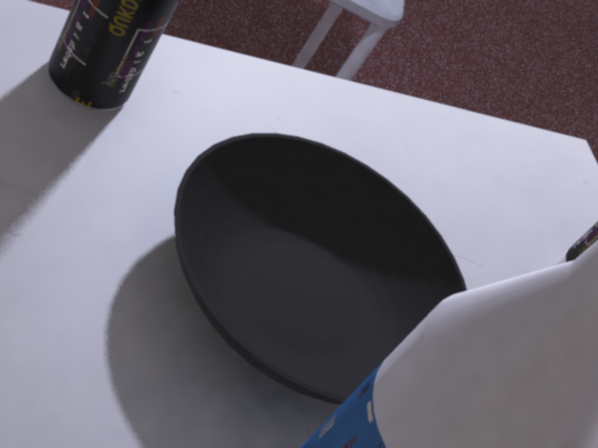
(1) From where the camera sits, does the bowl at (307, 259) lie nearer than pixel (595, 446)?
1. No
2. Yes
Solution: 1.
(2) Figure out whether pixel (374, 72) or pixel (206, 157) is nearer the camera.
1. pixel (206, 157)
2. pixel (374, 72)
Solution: 1.
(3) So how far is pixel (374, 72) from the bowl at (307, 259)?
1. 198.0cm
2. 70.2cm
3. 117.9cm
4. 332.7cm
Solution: 1.
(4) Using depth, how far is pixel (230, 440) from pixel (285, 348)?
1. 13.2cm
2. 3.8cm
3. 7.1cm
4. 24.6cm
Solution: 3.
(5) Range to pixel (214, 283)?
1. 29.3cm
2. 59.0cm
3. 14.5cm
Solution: 2.
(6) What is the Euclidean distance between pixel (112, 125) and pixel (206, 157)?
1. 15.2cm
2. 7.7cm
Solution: 2.
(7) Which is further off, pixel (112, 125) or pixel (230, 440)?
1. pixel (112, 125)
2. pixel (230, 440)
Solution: 1.
